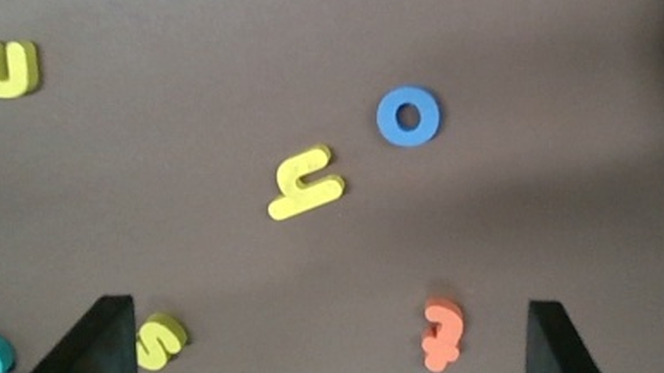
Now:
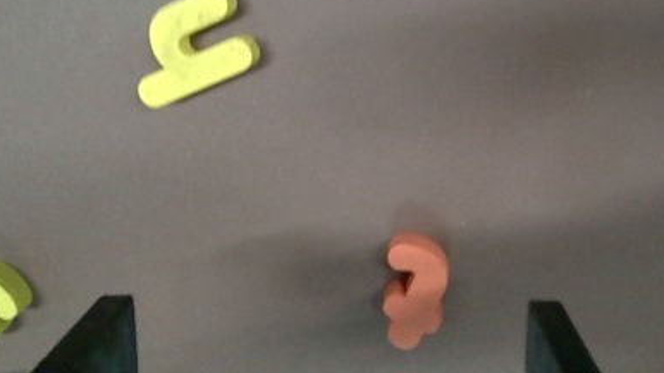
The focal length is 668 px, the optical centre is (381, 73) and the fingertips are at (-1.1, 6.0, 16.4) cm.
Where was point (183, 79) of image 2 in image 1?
[297, 203]
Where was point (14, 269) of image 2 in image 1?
[175, 319]
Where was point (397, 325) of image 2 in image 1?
[430, 356]
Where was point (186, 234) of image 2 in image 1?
[293, 298]
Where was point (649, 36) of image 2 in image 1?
[587, 188]
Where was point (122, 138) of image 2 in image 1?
[256, 238]
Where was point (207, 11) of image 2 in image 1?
[313, 162]
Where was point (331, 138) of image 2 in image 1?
[389, 239]
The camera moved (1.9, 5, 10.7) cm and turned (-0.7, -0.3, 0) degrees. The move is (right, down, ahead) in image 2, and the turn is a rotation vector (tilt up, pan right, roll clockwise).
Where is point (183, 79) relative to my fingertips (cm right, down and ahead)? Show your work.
In image 1: (297, 203)
Lens distortion: small
Without the rotation = (297, 203) rotated by (0.7, 0.3, 0) degrees = (301, 194)
Parallax in x = 301 - 183 = 118 px
Pixels from centre = 301 - 381 = -80 px
Depth = (focal length * move right - pixels from centre * move ahead) / parallax = (668 * 1.9 - (-80) * 10.7) / 118 = (1269.2 - (-856)) / 118 = 2125.2 / 118 = 18.0 cm
Right of the camera = (x - centre x) * depth / focal length = (183 - 381) * 18.0 / 668 = -5.3 cm
Down from the camera = (y - centre y) * depth / focal length = (79 - 73) * 18.0 / 668 = 0.2 cm
From the fingertips = (right, down, depth) - fingertips = (-5.3, 0.2, 18.0) - (-1.1, 6.0, 16.4) = (-4.2, -5.8, 1.6) cm
Between the fingers? no
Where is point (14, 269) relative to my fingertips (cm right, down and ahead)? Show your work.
In image 1: (175, 319)
Lens distortion: small
Without the rotation = (175, 319) rotated by (0.7, 0.3, 0) degrees = (180, 309)
Parallax in x = 180 - 14 = 166 px
Pixels from centre = 180 - 381 = -201 px
Depth = (focal length * move right - pixels from centre * move ahead) / parallax = (668 * 1.9 - (-201) * 10.7) / 166 = (1269.2 - (-2150.7)) / 166 = 3419.9 / 166 = 20.6 cm
Right of the camera = (x - centre x) * depth / focal length = (14 - 381) * 20.6 / 668 = -11.3 cm
Down from the camera = (y - centre y) * depth / focal length = (269 - 73) * 20.6 / 668 = 6.0 cm
From the fingertips = (right, down, depth) - fingertips = (-11.3, 6.0, 20.6) - (-1.1, 6.0, 16.4) = (-10.2, 0.0, 4.2) cm
Between the fingers? no
